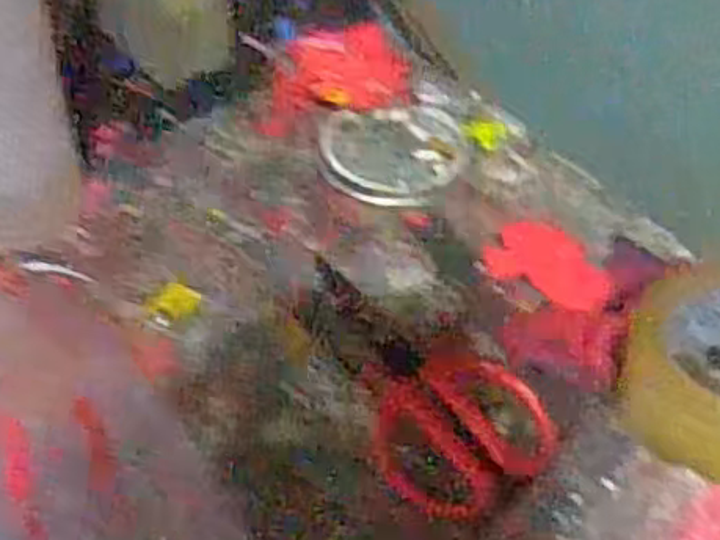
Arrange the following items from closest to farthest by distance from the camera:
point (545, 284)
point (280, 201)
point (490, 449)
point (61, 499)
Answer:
point (61, 499), point (490, 449), point (545, 284), point (280, 201)

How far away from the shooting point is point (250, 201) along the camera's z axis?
641 mm

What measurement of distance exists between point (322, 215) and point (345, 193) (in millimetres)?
24

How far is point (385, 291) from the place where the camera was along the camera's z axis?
592 millimetres

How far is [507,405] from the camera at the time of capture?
524mm

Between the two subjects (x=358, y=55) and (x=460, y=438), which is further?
(x=358, y=55)

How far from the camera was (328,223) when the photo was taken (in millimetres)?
630

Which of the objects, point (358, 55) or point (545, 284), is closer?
point (545, 284)

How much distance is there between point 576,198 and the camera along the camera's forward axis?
2.132 feet

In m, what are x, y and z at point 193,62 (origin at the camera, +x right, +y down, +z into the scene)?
(-0.116, -0.145, 0.696)

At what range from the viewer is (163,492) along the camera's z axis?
0.467 metres

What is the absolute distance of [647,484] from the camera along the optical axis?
472 mm

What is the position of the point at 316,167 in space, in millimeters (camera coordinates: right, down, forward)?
(-29, -68, 660)

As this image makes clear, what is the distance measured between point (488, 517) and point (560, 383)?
90 mm

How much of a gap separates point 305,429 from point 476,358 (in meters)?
0.105

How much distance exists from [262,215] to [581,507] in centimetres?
27.8

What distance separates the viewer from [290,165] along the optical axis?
66.1 centimetres

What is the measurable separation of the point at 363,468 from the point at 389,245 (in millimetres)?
165

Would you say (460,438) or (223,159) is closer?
(460,438)

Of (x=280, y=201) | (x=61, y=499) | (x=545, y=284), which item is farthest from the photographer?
(x=280, y=201)

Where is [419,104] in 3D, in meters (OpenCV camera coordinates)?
(0.042, -0.117, 0.699)

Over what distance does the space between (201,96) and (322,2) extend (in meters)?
0.110
